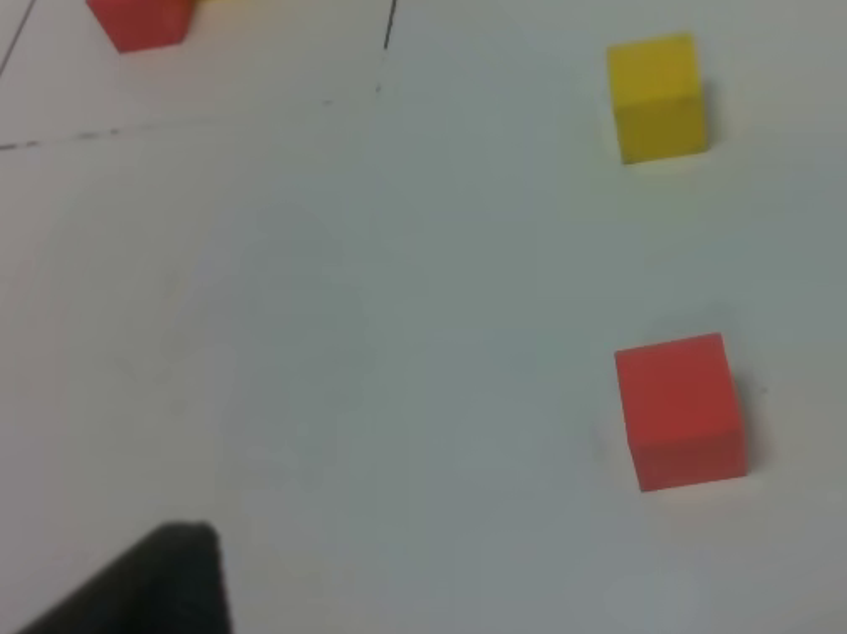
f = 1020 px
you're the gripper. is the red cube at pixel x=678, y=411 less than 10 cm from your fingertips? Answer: No
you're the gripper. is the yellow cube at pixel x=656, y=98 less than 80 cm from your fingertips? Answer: Yes
